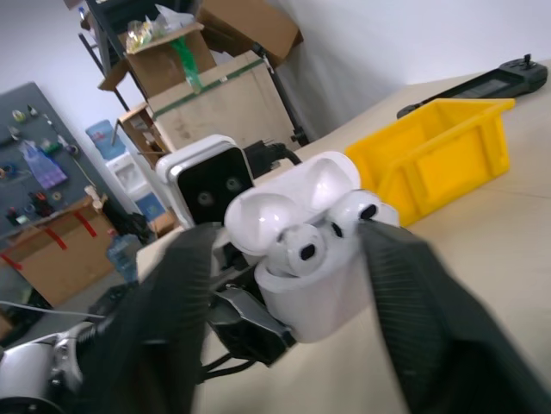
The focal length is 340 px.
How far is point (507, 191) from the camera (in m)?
0.34
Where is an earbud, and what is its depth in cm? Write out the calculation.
Location: (299, 249)
Opposite edges: (269, 248), (325, 251)
Span in the image = sqrt((325 - 269)^2 + (251 - 248)^2) = 56 px
Physical span ≈ 1.8 cm
Depth = focal length * physical span / span in the image = 340 * 1.8 / 56 = 10.9 cm
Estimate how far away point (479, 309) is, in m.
0.07
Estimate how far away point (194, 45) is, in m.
1.08
